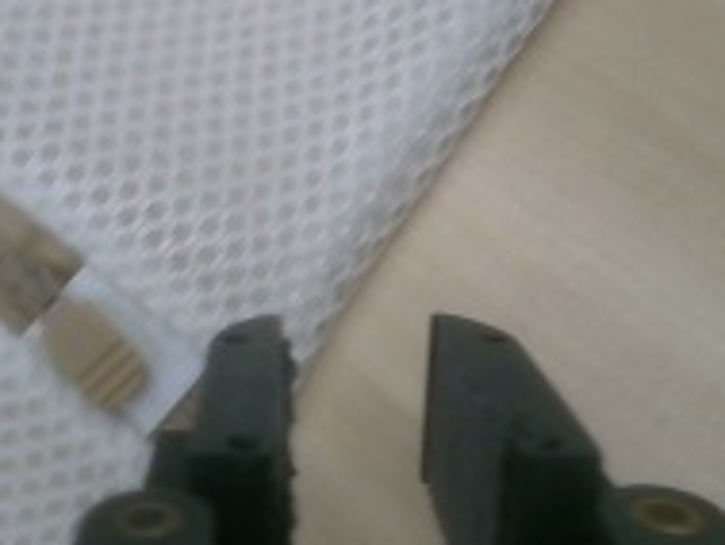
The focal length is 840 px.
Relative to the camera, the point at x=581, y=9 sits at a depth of 15.8cm.
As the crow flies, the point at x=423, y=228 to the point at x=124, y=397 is 5.9cm.
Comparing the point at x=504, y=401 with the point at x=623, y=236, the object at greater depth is the point at x=623, y=236.
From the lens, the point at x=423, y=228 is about 14.9cm away.
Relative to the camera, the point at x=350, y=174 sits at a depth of 14.0cm.
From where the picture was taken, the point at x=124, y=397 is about 13.2cm away.
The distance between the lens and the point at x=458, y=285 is 14.9cm.
